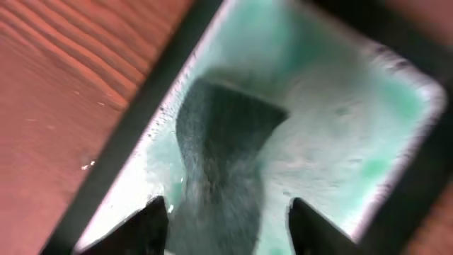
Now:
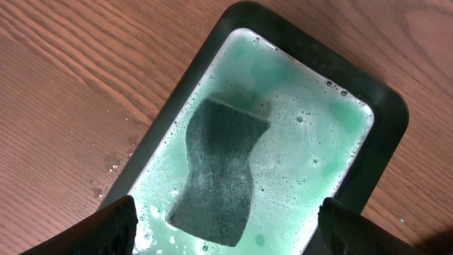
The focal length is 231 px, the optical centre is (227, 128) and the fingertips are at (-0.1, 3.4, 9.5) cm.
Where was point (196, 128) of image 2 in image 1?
[187, 120]
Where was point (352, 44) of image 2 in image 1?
out of view
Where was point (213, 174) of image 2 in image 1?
[210, 184]
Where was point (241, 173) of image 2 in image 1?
[247, 179]
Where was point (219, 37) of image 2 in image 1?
out of view
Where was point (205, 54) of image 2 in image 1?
[199, 14]
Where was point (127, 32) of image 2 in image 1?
out of view
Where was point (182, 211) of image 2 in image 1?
[173, 231]
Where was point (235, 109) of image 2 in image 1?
[239, 93]
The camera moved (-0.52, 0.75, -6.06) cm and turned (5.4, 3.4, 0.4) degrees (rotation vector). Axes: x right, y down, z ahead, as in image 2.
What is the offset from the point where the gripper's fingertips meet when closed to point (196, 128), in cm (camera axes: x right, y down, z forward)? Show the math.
Same point in image 1: (187, 120)
Lens distortion: small
Corrected for the turn = (187, 120) rotated by (-5.4, -3.4, -0.4) degrees = (173, 142)
Shift in x = 173 - 196 = -23 px
Pixels from centre = 173 - 227 = -54 px
Depth = (focal length * move right - pixels from centre * move ahead) / shift = (231 * (-0.52) - (-54) * (-6.06)) / (-23) = (-120.12 - 327.24) / (-23) = -447.36 / (-23) = 19.5 cm
Right of the camera = (x - centre x) * depth / focal length = (196 - 227) * 19.5 / 231 = -2.6 cm
Down from the camera = (y - centre y) * depth / focal length = (128 - 128) * 19.5 / 231 = 0.0 cm
From the fingertips = (right, down, depth) - fingertips = (-2.6, 0.0, 19.5) - (-0.1, 3.4, 9.5) = (-2.5, -3.4, 10.0) cm
Between the fingers? no
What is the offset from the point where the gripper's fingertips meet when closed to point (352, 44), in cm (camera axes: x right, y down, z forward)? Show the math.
Same point in image 1: out of view, so can't triangulate
Depth by eye: about 24.5 cm
Right of the camera = (x - centre x) * depth / focal length = (352 - 227) * 24.5 / 231 = 13.3 cm
Down from the camera = (y - centre y) * depth / focal length = (44 - 128) * 24.5 / 231 = -8.9 cm
From the fingertips = (right, down, depth) - fingertips = (13.3, -8.9, 24.5) - (-0.1, 3.4, 9.5) = (13.4, -12.3, 15.0) cm
Between the fingers? no
